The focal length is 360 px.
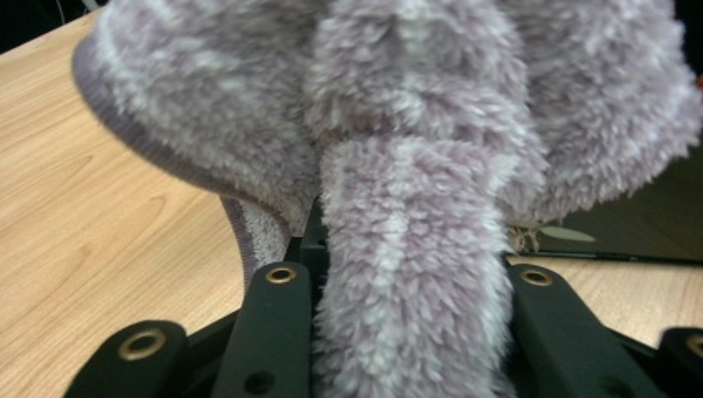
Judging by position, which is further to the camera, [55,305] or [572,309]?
[55,305]

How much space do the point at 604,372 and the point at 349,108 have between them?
0.06 metres

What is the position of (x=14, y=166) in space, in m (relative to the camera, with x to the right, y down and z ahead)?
(-0.203, -0.020, 0.215)

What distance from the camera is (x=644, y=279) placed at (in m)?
0.14

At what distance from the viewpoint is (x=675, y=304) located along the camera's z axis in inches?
5.23

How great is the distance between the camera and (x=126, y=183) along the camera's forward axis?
19.7cm

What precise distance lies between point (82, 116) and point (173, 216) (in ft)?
0.39

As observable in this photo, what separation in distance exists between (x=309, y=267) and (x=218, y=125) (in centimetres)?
4.0

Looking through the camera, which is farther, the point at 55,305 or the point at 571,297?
the point at 55,305

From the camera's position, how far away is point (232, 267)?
0.16m

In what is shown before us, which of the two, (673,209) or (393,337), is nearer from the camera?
(393,337)

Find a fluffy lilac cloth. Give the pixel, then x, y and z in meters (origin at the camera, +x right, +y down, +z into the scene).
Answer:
[415, 166], at (0.013, -0.007, 0.075)

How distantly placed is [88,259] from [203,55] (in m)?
0.15

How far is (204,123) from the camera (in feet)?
0.28

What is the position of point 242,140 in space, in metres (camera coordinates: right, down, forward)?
(-0.027, -0.015, 0.088)

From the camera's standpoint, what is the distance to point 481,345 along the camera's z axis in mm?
66

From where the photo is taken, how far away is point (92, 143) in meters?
0.22

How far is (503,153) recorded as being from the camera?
0.263ft
